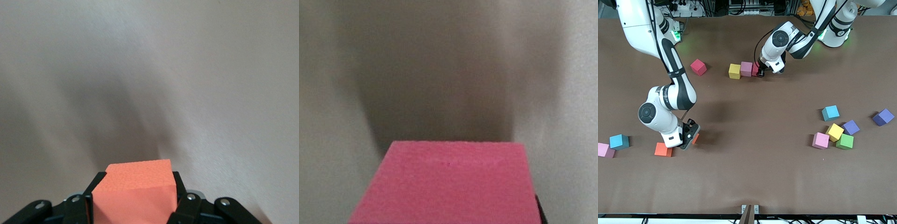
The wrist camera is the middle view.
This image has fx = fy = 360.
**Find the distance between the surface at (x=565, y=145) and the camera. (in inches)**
6.9 in

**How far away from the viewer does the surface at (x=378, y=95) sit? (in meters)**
0.189 m

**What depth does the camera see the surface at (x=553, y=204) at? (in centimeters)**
19.2 cm

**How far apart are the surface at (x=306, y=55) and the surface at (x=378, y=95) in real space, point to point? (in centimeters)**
4.1 cm

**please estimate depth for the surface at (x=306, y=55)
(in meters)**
0.189 m

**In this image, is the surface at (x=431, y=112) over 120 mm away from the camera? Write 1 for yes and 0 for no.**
1

